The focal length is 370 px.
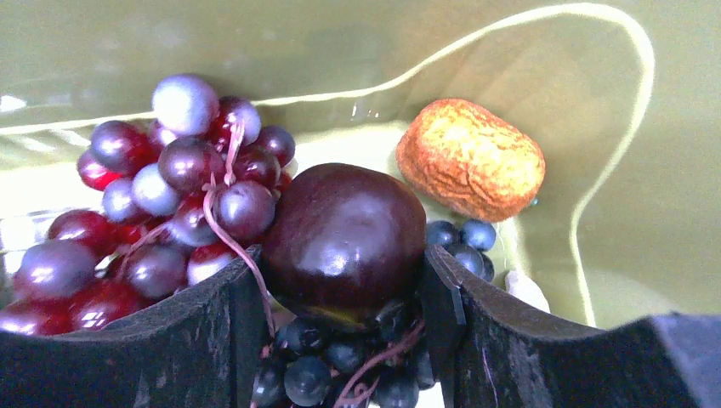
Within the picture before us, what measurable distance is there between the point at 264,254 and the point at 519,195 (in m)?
0.106

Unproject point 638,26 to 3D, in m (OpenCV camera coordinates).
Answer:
(0.080, -0.052, 0.105)

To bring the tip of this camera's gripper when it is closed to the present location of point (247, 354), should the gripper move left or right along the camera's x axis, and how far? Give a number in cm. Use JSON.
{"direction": "left", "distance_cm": 2.9}

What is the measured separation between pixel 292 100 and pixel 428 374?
0.126 m

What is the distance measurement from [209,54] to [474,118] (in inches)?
4.12

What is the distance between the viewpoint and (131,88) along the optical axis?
0.128 metres

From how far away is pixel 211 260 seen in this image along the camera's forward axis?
133 millimetres

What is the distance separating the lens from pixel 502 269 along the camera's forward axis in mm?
201

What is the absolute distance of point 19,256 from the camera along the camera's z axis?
6.67 inches

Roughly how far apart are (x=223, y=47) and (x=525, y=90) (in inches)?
4.50

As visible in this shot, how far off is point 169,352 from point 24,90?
111 millimetres

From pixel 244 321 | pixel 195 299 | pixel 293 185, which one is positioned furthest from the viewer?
pixel 293 185

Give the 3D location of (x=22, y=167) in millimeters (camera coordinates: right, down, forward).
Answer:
(-158, -18, 169)

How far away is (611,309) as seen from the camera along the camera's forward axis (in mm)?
154

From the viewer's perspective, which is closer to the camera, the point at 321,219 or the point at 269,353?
the point at 321,219

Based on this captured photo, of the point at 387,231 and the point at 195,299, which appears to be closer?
the point at 195,299

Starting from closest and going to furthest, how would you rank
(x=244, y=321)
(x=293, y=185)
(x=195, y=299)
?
(x=195, y=299) → (x=244, y=321) → (x=293, y=185)

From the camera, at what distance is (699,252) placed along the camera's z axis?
118 mm

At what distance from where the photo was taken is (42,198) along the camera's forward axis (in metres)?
0.173

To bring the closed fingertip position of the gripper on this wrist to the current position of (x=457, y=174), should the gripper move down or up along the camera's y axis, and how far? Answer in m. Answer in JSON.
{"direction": "up", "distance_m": 0.032}

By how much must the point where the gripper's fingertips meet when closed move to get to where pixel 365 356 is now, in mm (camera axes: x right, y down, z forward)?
(8, 44, 4)

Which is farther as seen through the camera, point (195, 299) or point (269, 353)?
point (269, 353)

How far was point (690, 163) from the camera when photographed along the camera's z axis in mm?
114

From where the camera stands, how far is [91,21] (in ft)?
0.316

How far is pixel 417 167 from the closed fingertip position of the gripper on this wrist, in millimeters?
50

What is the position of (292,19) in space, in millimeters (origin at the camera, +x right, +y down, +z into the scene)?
(-21, -55, 108)
